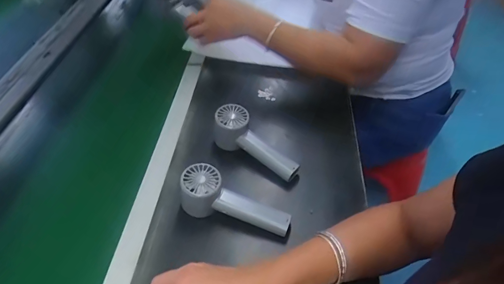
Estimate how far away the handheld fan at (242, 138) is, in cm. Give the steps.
Opposite edges: (218, 108), (288, 182)
True size ≈ 16.4 cm
Size in pixels = √((288 - 218)² + (182 - 108)²) = 102 px
Focal length ≈ 340 px
Distance = focal length · true size / size in pixels = 340 · 16.4 / 102 = 54.7 cm
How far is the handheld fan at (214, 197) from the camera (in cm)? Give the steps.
Opposite edges: (180, 191), (290, 216)
True size ≈ 15.6 cm
Size in pixels = √((290 - 180)² + (216 - 191)²) = 113 px
Distance = focal length · true size / size in pixels = 340 · 15.6 / 113 = 46.9 cm
